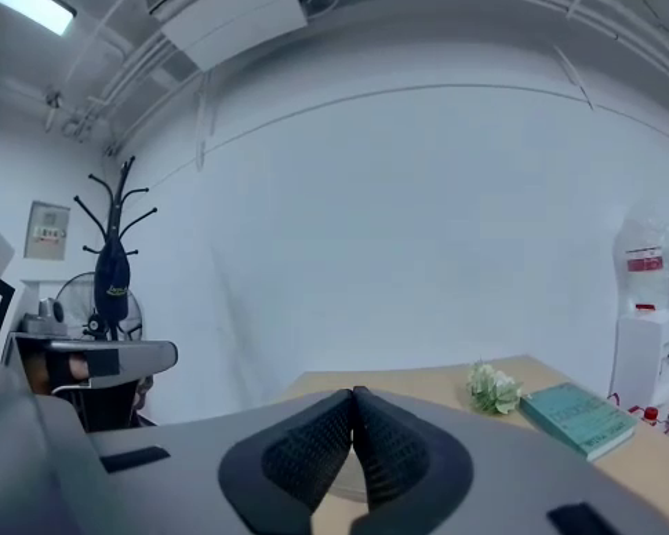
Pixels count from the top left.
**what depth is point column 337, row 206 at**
102.6 cm.

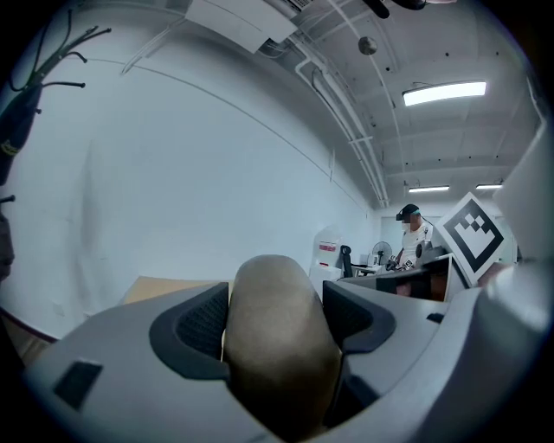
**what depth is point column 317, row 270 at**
156.3 cm.

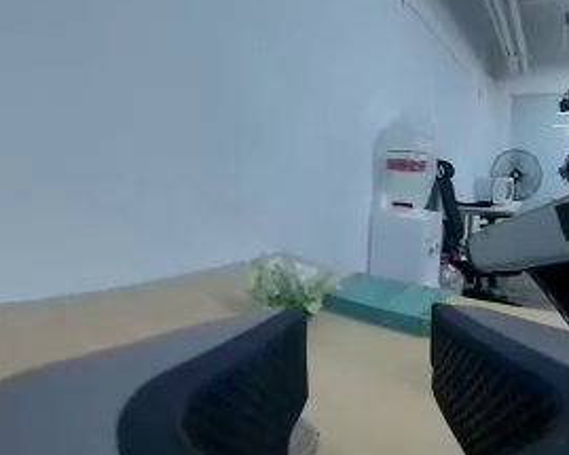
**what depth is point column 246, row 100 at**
100.7 cm.

